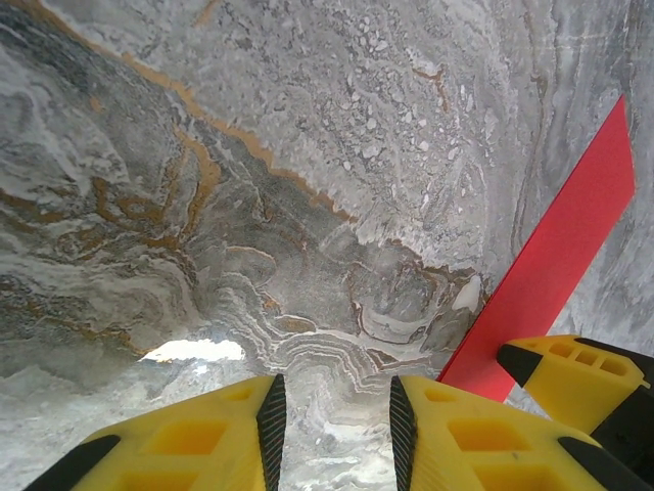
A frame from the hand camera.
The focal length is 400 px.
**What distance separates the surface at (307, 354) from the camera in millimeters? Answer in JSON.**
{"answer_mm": 129}

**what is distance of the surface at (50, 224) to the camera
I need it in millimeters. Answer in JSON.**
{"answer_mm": 74}

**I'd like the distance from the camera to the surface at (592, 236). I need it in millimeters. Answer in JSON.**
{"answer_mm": 253}

